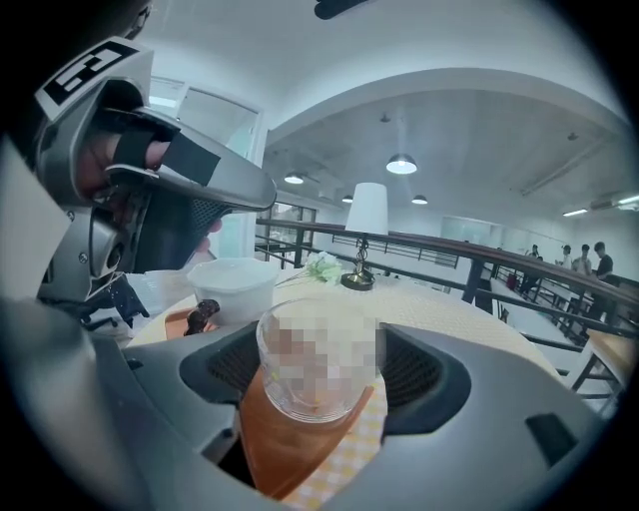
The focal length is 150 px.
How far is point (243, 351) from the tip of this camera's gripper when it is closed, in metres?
0.053

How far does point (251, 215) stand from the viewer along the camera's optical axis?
163.3cm

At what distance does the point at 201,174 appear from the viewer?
0.206ft

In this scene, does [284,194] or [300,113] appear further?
[284,194]

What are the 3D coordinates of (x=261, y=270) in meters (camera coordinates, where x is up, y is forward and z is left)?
(-0.021, 0.172, 0.069)

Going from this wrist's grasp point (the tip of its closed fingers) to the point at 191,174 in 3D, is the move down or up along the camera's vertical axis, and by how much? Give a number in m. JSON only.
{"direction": "up", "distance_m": 0.094}

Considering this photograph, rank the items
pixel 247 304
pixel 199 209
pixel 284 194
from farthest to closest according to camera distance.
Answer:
1. pixel 284 194
2. pixel 247 304
3. pixel 199 209

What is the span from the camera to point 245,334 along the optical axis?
67 millimetres

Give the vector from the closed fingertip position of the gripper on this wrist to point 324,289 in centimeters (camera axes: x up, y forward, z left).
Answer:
(-7.1, 39.1, -2.7)

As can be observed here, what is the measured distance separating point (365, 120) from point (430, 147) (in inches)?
63.68

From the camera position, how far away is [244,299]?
0.130 m

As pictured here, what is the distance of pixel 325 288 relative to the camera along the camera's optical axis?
508mm

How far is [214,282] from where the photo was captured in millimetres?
126

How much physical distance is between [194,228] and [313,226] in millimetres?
1170

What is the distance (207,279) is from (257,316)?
0.065m

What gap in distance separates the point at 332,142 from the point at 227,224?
303.2 centimetres

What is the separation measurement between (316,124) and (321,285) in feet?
11.439

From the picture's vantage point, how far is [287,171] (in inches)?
168.25

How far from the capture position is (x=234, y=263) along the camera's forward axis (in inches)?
7.14

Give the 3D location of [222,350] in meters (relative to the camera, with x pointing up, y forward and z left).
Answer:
(-0.041, 0.050, 0.040)

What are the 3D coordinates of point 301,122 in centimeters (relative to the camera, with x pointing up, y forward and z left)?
(143.2, 134.2, 19.8)

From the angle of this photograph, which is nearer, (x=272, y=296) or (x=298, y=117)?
(x=272, y=296)

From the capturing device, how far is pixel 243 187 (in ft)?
0.278

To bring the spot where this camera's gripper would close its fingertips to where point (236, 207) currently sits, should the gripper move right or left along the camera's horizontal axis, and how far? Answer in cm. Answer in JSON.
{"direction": "left", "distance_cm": 5.5}

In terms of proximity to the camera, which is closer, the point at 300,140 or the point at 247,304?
the point at 247,304

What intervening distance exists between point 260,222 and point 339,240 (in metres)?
5.161

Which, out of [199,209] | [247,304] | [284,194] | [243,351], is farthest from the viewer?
[284,194]
